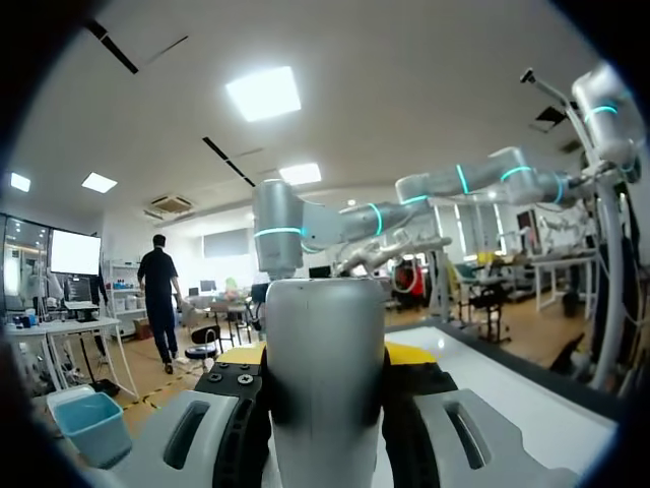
Q1. Less than 0.78 metres from the camera: is that where the point at (x=383, y=79) is? True or false?
A1. False.

Q2. depth from camera for the point at (x=442, y=145)
Use meters.
A2. 2.67 metres.

Q3. Is the point at (x=261, y=109) more remote from the camera than the point at (x=491, y=219)? True or false?
A3. False.

Q4. Could you work out the distance between the point at (x=442, y=145) and the point at (x=235, y=264) in meters?
A4. 4.89 metres.

